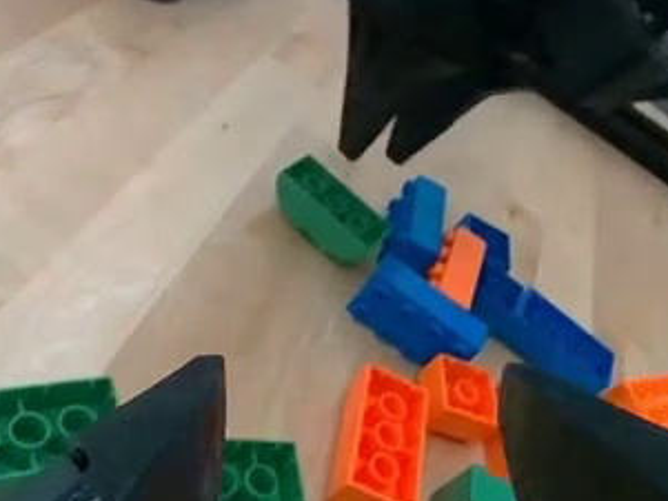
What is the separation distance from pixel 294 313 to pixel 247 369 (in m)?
0.047

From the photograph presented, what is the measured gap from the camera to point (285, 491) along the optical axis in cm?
26.4

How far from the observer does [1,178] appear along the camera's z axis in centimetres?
31.8

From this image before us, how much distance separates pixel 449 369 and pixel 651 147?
46.6 centimetres

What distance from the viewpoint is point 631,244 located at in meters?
0.590

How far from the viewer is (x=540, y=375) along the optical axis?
9.9cm

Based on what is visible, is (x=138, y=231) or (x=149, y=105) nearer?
(x=138, y=231)

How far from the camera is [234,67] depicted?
47.3 cm

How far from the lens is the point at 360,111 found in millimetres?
343

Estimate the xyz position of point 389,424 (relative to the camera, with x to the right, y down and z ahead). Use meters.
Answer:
(0.023, 0.075, 0.308)

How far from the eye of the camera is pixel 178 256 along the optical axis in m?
0.340

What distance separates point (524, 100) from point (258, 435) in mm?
484

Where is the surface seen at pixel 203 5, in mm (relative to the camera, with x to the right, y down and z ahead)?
(-92, -171, 505)

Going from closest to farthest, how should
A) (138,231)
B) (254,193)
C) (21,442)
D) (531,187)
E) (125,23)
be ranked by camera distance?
(21,442), (138,231), (254,193), (125,23), (531,187)

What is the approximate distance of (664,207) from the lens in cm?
67.7

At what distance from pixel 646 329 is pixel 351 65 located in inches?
12.18

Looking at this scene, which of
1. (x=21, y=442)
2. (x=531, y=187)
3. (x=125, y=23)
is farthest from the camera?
(x=531, y=187)

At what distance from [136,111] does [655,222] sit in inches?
18.29

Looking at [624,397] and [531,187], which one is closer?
[624,397]

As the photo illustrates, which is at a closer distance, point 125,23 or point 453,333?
point 453,333

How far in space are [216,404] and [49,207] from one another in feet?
0.836

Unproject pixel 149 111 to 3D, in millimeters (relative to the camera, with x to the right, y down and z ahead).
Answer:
(-103, -77, 401)

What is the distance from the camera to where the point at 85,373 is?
27.6cm
